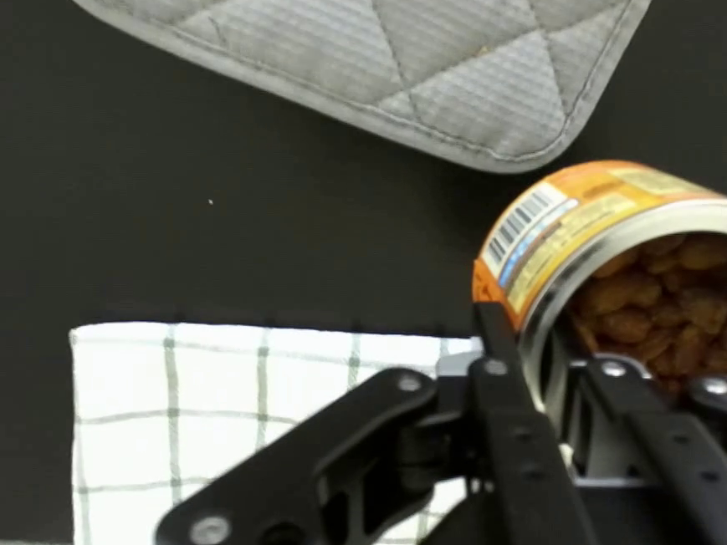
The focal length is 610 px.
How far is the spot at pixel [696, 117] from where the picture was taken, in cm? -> Estimated at 24.4 centimeters.
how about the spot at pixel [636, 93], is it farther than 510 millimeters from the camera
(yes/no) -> no
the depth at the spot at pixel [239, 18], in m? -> I'd say 0.219 meters.
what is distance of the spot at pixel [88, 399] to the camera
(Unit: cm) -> Roughly 26.9 centimeters from the viewpoint.
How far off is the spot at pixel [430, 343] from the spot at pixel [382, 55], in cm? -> Best guess: 12.3 centimeters.
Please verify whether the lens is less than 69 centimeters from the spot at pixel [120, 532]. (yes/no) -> yes
